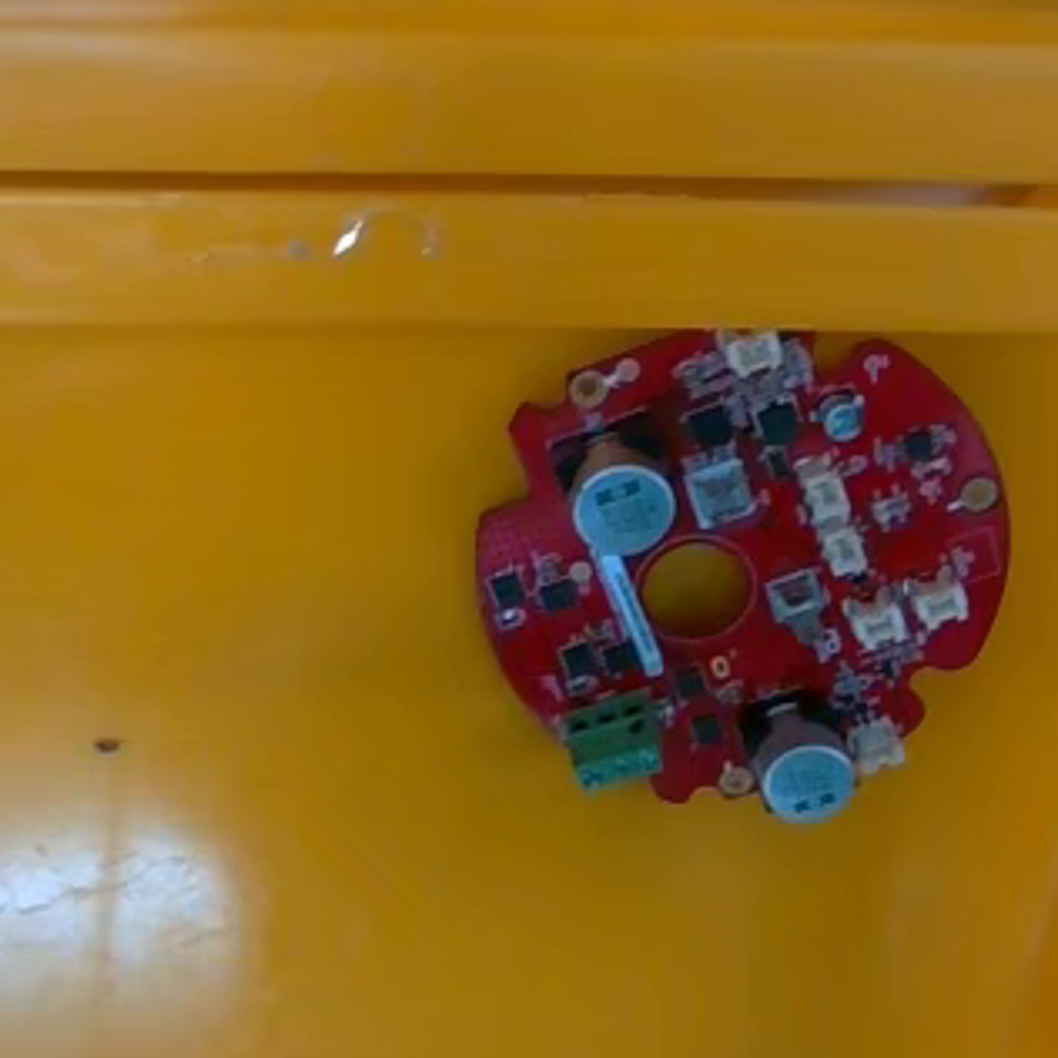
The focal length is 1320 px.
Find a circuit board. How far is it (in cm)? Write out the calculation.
Position in the image: (868, 523)
Edge pixels: (477, 537), (999, 599)
Apparent span = sqrt((999 - 477)^2 + (599 - 537)^2) = 526 px
Real span ≈ 9.2 cm
Distance = focal length * real span / apparent span = 1320 * 9.2 / 526 = 23.1 cm
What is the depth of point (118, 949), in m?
0.252
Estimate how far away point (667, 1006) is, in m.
0.273
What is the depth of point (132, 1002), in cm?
25.7
